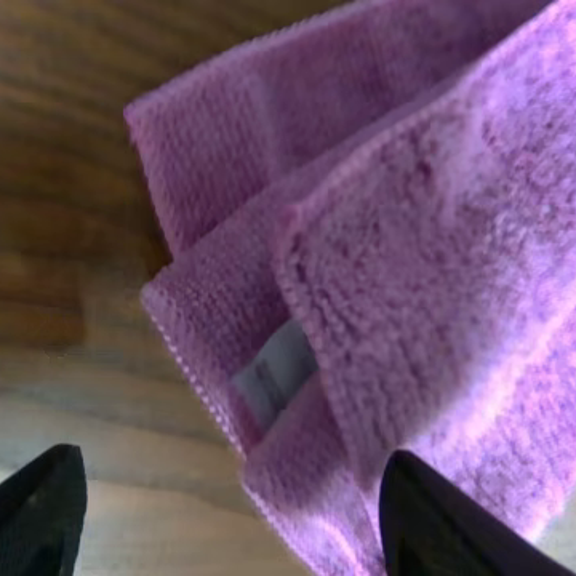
How should the TCP move, along its own three axes, to reach the tag at column 266, row 399 (centimeters)?

right: 0.8, up: 0.3 and forward: 1.8

